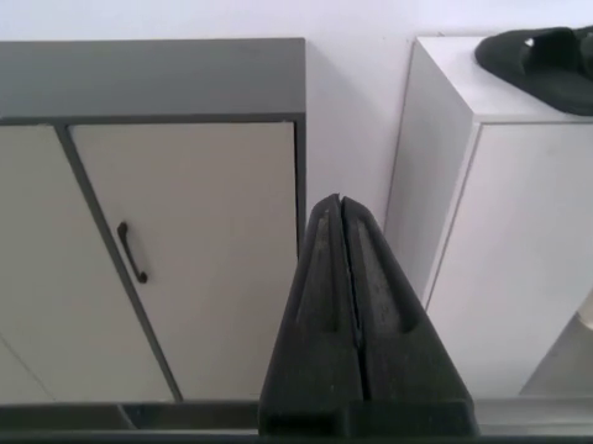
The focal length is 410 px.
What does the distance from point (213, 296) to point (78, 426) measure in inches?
23.50

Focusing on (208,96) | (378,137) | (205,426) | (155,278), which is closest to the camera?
(208,96)

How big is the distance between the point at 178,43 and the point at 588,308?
81.0 centimetres

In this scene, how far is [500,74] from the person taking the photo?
0.489 meters

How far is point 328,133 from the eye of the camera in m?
0.733

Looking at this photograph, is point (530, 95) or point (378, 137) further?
point (378, 137)

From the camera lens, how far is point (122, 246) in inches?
20.68

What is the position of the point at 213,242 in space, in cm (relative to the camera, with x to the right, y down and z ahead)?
(-10.8, 2.6, 52.9)

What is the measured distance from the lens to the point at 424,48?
1.920ft

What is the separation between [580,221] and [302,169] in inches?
14.47

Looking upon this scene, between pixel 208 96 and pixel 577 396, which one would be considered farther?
pixel 577 396

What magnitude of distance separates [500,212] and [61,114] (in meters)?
0.517

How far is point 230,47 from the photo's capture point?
1.908 feet

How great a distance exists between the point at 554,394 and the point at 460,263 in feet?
1.963

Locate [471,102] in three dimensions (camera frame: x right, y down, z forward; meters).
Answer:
(0.191, -0.131, 0.444)

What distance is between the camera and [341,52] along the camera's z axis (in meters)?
0.643

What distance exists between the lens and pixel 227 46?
0.587 m

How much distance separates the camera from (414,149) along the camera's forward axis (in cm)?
63.3

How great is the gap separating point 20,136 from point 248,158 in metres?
0.244

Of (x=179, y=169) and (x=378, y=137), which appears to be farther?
(x=378, y=137)

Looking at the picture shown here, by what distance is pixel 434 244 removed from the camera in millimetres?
559

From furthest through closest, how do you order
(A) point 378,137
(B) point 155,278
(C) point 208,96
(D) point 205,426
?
(D) point 205,426 → (A) point 378,137 → (B) point 155,278 → (C) point 208,96

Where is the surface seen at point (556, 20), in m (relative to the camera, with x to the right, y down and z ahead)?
(0.399, -0.311, 0.619)
